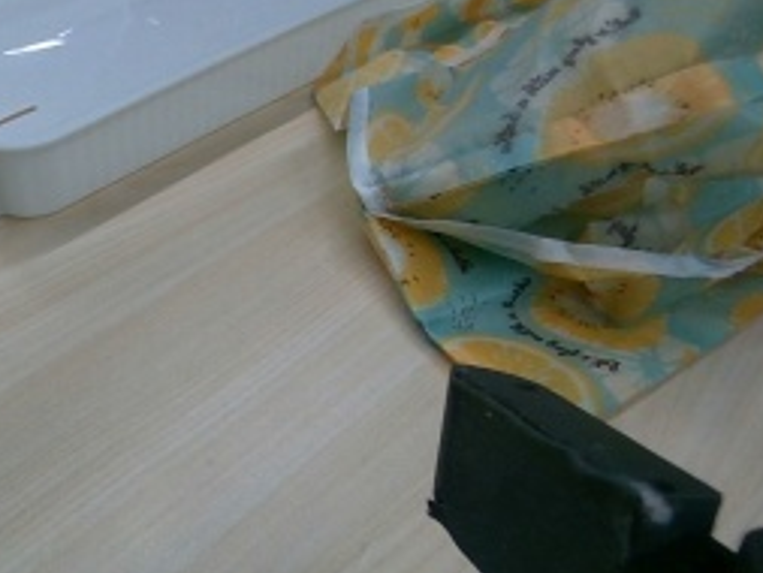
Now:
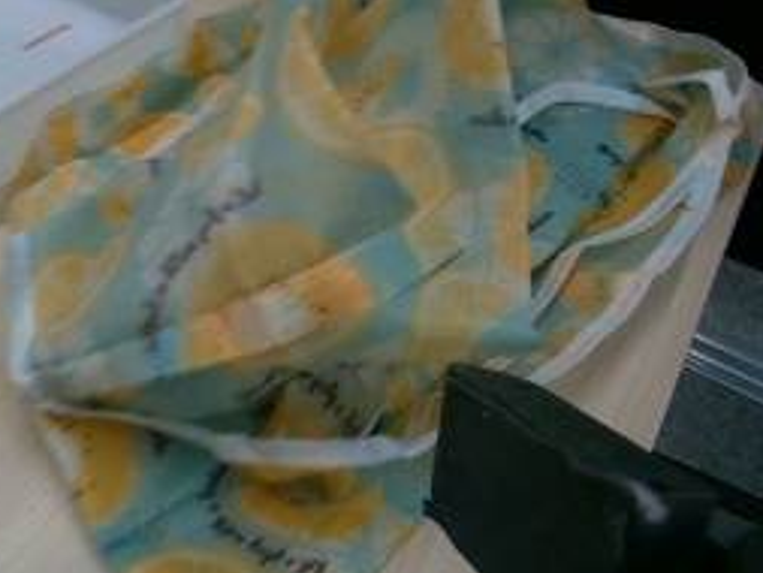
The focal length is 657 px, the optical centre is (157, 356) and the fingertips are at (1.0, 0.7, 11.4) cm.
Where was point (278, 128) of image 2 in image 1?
out of view
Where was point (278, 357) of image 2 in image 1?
[632, 147]
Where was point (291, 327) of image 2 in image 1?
[653, 118]
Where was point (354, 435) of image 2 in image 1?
[666, 251]
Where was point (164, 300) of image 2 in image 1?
[524, 111]
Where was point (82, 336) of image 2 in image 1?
[436, 149]
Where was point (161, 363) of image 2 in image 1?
[515, 159]
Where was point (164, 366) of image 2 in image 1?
[518, 160]
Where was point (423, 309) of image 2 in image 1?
out of view
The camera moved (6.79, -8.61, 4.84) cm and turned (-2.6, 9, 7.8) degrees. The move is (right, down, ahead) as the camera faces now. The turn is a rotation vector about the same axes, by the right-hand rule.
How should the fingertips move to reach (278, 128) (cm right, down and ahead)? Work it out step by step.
Same point in image 1: out of view, so can't triangulate
Estimated depth: about 17.4 cm
Right of the camera = (x - centre x) * depth / focal length = (278 - 157) * 17.4 / 657 = 3.2 cm
Down from the camera = (y - centre y) * depth / focal length = (128 - 356) * 17.4 / 657 = -6.0 cm
Offset = (right, down, depth) - fingertips = (3.2, -6.0, 17.4) - (1.0, 0.7, 11.4) = (2.2, -6.7, 6.0) cm
Between the fingers? no
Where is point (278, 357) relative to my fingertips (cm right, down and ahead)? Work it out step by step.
Same point in image 1: (632, 147)
Lens distortion: small
Without the rotation = (632, 147) rotated by (2.6, -9, -7.8) degrees = (465, 82)
Parallax in y = 82 - 357 = -275 px
Pixels from centre = 82 - 356 = -274 px
Depth = (focal length * move down - pixels from centre * move ahead) / parallax = (657 * (-8.61) - (-274) * 4.84) / (-275) = (-5656.77 - (-1326.16)) / (-275) = -4330.61 / (-275) = 15.7 cm
Right of the camera = (x - centre x) * depth / focal length = (278 - 157) * 15.7 / 657 = 2.9 cm
Down from the camera = (y - centre y) * depth / focal length = (357 - 356) * 15.7 / 657 = 0.0 cm
Offset = (right, down, depth) - fingertips = (2.9, 0.0, 15.7) - (1.0, 0.7, 11.4) = (1.9, -0.7, 4.3) cm
Between the fingers? no
